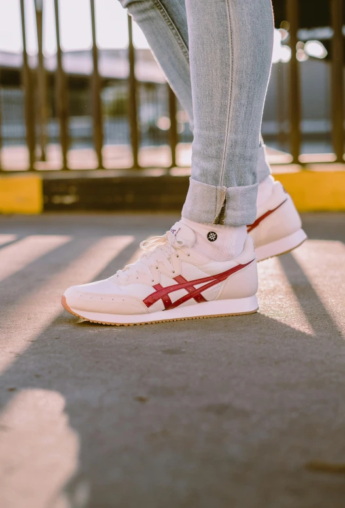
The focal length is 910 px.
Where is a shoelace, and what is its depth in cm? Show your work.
Location: (151, 256)
Endpoints: (114, 281), (177, 239)
Apparent size = √((177 - 114)² + (281 - 239)²) = 76 px
True size ≈ 10.7 cm
Distance from the camera = focal length · true size / apparent size = 910 · 10.7 / 76 = 128.1 cm
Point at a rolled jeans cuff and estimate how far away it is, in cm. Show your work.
Location: (220, 204)
Endpoints: (184, 202), (256, 206)
Apparent size = √((256 - 184)² + (206 - 202)²) = 72 px
True size ≈ 10.0 cm
Distance from the camera = focal length · true size / apparent size = 910 · 10.0 / 72 = 126.4 cm
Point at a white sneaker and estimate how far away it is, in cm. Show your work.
Location: (169, 285)
Endpoints: (61, 302), (256, 271)
Apparent size = √((256 - 61)² + (302 - 271)²) = 197 px
True size ≈ 27.9 cm
Distance from the camera = focal length · true size / apparent size = 910 · 27.9 / 197 = 128.9 cm
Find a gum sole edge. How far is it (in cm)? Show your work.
Location: (151, 322)
Endpoints: (63, 306), (257, 310)
Apparent size = √((257 - 63)² + (310 - 306)²) = 194 px
True size ≈ 27.1 cm
Distance from the camera = focal length · true size / apparent size = 910 · 27.1 / 194 = 127.1 cm
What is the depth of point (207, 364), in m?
1.099
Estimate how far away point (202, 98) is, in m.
1.264
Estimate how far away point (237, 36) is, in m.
1.231
